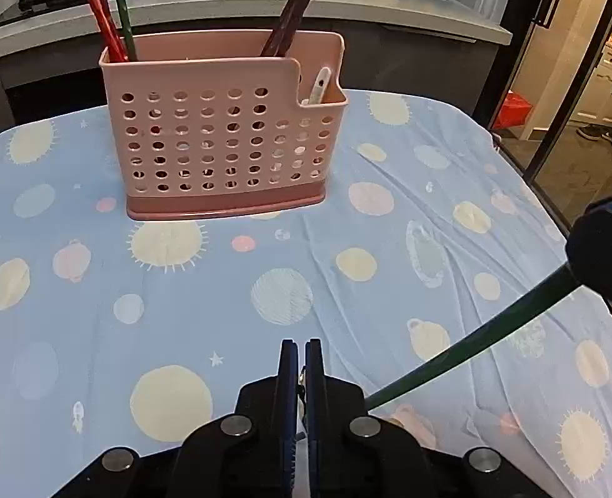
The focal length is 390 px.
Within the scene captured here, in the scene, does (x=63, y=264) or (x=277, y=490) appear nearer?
(x=277, y=490)

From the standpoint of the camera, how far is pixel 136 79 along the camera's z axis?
0.22 m

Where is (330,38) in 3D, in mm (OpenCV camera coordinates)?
(21, -176, 289)

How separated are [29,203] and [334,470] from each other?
37.5 cm

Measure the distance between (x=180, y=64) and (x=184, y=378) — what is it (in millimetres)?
204

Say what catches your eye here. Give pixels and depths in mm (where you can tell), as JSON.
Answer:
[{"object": "pink basket", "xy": [225, 137], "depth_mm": 274}, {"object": "green chopstick", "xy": [476, 337]}]

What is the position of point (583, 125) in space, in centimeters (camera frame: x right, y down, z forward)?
(235.4, -104.4, 251.9)

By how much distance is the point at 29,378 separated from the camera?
0.21 meters

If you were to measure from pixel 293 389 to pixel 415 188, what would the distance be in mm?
340

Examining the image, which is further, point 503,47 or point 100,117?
point 503,47

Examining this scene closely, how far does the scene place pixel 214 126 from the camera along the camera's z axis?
0.27 meters

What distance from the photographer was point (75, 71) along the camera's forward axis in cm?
61.5

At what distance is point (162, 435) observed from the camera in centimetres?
20.8

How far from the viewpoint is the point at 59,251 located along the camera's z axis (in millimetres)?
279

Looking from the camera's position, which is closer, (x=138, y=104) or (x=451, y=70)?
(x=138, y=104)

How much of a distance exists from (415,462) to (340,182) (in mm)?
337

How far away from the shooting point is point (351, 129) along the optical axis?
452 millimetres

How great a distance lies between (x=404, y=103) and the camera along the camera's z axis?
19.61 inches
